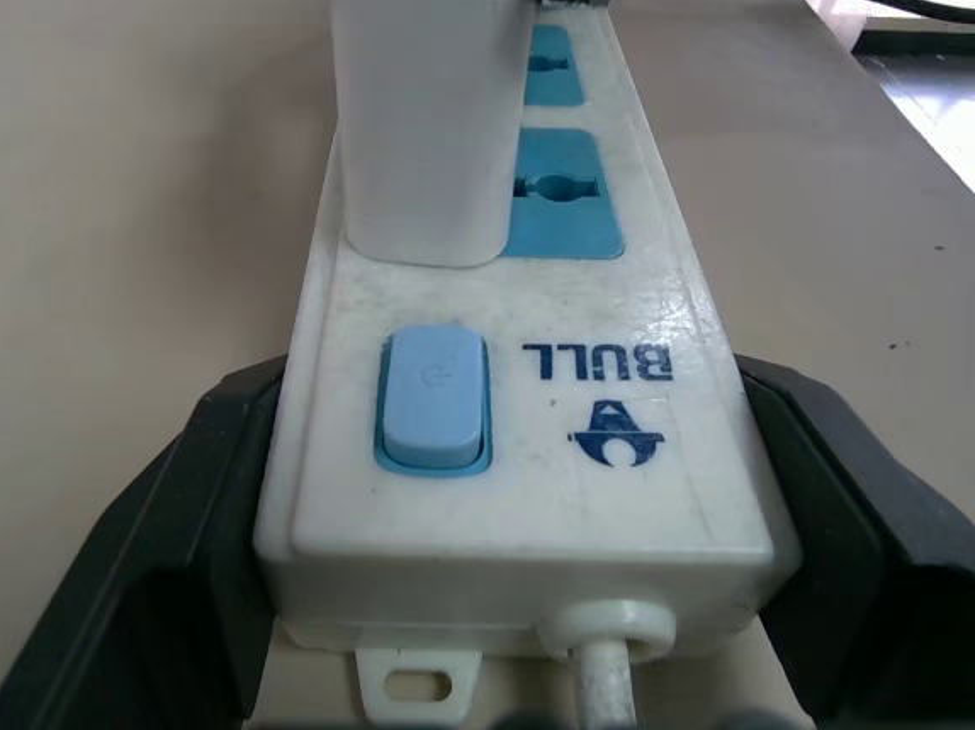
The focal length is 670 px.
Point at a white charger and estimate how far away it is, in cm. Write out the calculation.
Location: (428, 77)
Edge pixels: (337, 91), (524, 91)
Apparent span = 524 − 337 = 187 px
Actual span ≈ 2.2 cm
Distance from the camera = focal length × actual span ÷ apparent span = 670 × 2.2 ÷ 187 = 7.9 cm
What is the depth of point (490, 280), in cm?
9.4
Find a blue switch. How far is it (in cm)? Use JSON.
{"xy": [432, 399], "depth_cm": 7.6}
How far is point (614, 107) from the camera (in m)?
0.13
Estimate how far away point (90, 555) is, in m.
0.06
